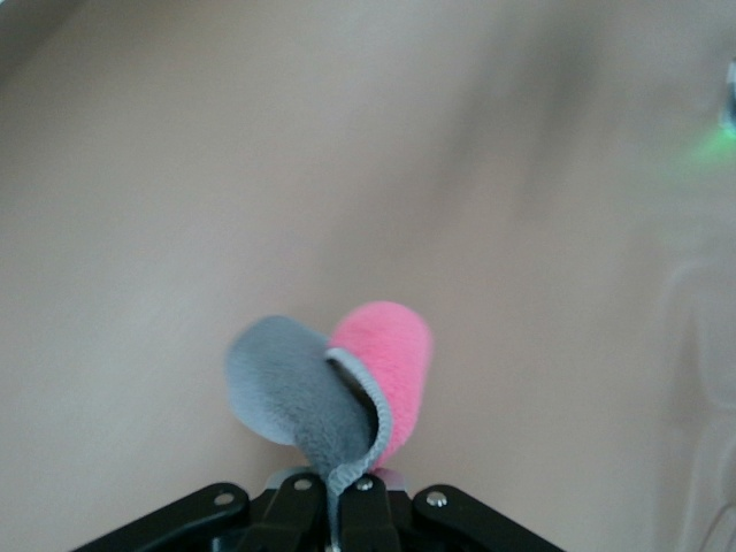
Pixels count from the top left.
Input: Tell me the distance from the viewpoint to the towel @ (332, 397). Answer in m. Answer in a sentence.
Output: In camera coordinates, the towel @ (332, 397) has a depth of 0.143 m.
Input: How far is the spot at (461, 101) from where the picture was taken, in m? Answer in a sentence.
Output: The camera is separated from the spot at (461, 101) by 0.638 m.
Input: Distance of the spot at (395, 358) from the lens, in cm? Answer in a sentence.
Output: The depth of the spot at (395, 358) is 15.1 cm.
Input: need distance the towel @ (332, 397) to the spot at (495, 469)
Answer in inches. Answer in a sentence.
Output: Taking depth into account, the towel @ (332, 397) and the spot at (495, 469) are 18.0 in apart.
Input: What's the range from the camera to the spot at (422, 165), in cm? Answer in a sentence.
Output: The spot at (422, 165) has a depth from the camera of 59.3 cm.
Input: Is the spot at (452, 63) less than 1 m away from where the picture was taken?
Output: yes
